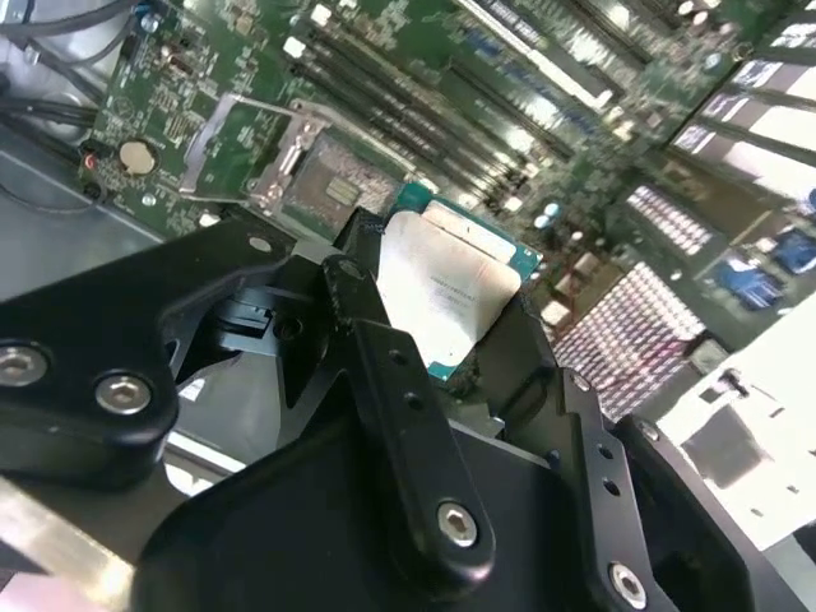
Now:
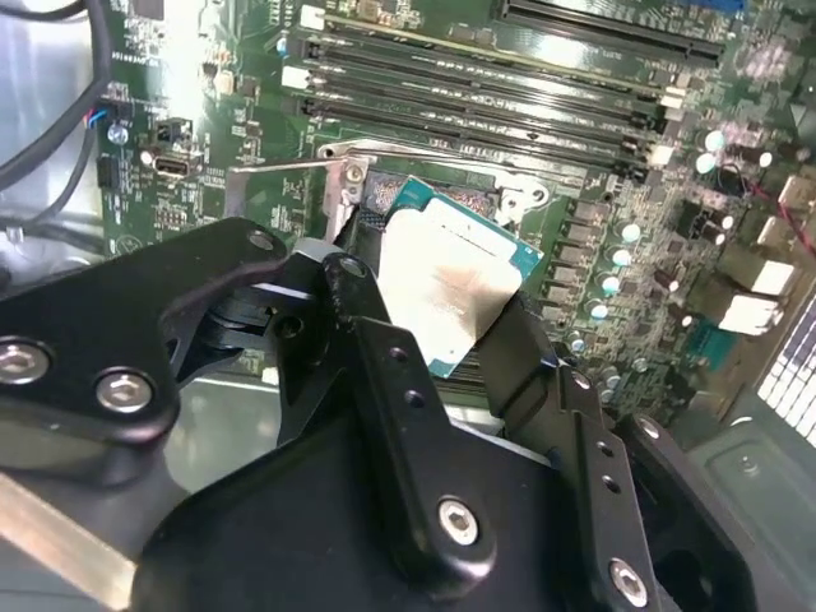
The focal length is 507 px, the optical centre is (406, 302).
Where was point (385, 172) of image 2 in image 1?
[332, 137]
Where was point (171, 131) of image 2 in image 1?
[191, 41]
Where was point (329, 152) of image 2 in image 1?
[299, 105]
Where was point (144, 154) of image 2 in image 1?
[164, 48]
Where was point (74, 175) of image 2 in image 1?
[110, 46]
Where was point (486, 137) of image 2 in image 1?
[406, 140]
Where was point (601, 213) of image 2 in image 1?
hidden
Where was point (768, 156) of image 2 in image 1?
[578, 233]
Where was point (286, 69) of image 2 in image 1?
[290, 38]
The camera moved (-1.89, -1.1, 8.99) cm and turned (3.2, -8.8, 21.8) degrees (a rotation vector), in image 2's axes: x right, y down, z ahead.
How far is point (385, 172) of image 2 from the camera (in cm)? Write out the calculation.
Match in image 1: (332, 137)
Lens distortion: small
With the camera's turn undone = (332, 137) rotated by (-3.2, 8.8, -21.8) degrees = (360, 193)
Shift in x = 360 - 385 = -25 px
Pixels from centre = 360 - 406 = -46 px
Depth = (focal length × move right - pixels from centre × move ahead) / shift = (507 × (-1.89) - (-46) × 8.99) / (-25) = (-958.23 - (-413.54)) / (-25) = -544.69 / (-25) = 21.8 cm
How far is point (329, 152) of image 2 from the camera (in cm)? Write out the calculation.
Match in image 1: (299, 105)
Lens distortion: small
With the camera's turn undone = (299, 105) rotated by (-3.2, 8.8, -21.8) degrees = (321, 178)
Shift in y = 178 - 152 = 26 px
Pixels from centre = 178 - 302 = -124 px
Depth = (focal length × move down - pixels from centre × move ahead) / shift = (507 × (-1.1) - (-124) × 8.99) / 26 = (-557.7 - (-1114.76)) / 26 = 557.06 / 26 = 21.4 cm
